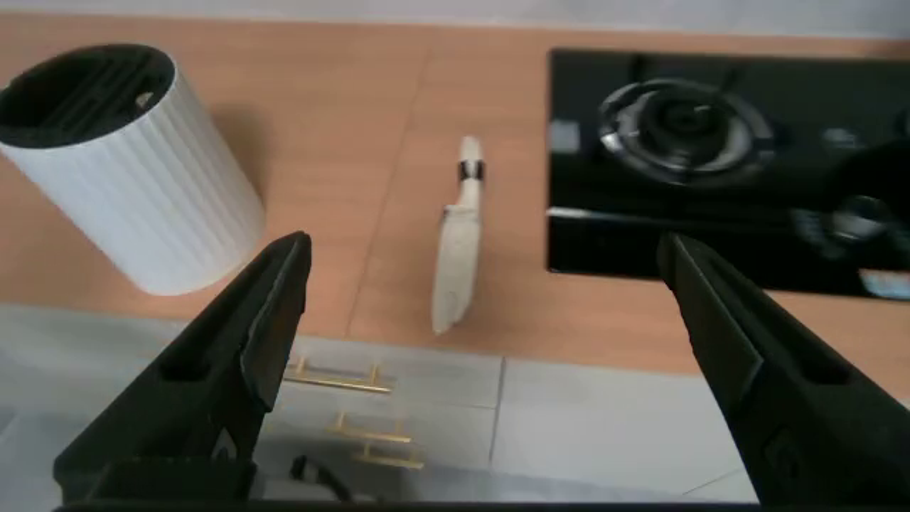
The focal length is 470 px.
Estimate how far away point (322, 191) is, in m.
0.53
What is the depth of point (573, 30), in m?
0.69
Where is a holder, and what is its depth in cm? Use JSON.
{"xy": [135, 171], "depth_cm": 36.7}
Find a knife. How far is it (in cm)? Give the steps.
Location: (458, 235)
Edge pixels: (440, 233), (480, 238)
Span in pixels = √((480 - 440)² + (238 - 233)²) = 40 px
Actual span ≈ 4.1 cm
Depth = focal length · actual span / span in pixels = 470 · 4.1 / 40 = 48.2 cm
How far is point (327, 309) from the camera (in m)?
0.46
